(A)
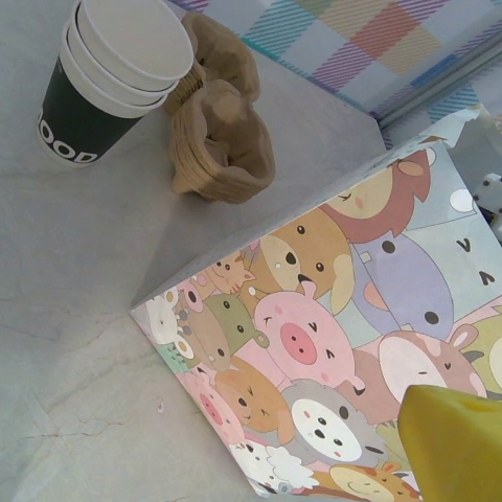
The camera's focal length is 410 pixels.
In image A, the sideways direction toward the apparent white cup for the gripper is left.
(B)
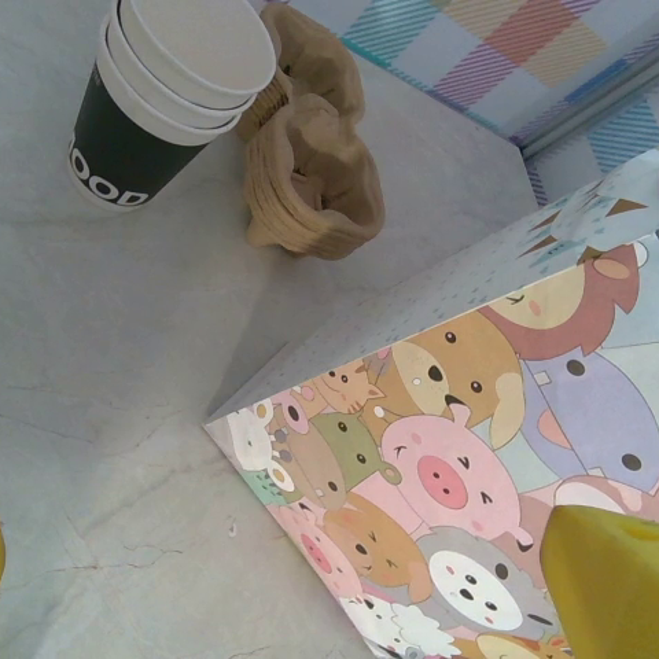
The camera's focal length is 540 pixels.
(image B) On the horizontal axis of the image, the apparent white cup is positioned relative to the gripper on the left.
